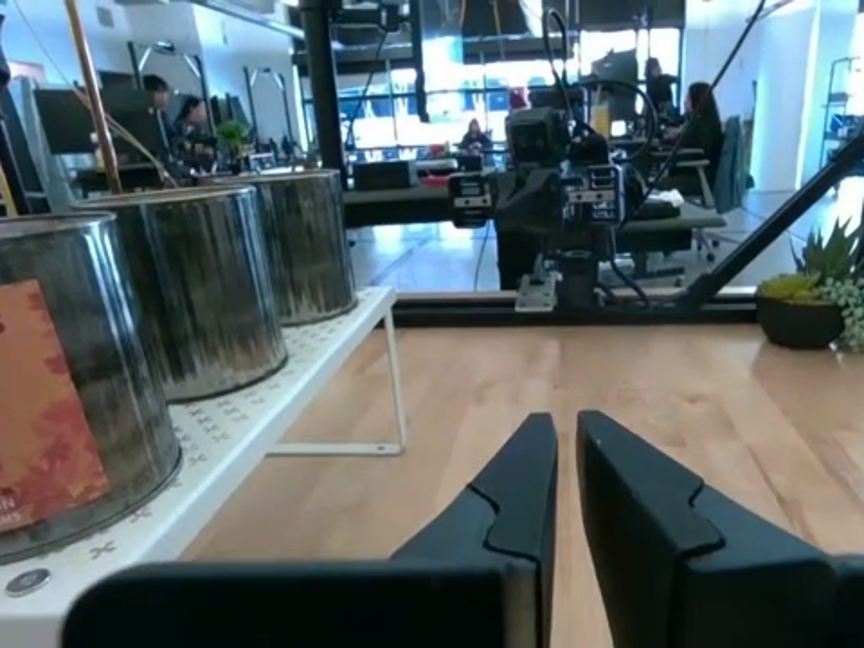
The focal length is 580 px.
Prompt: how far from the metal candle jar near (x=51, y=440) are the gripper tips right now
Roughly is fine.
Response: I estimate 0.14m.

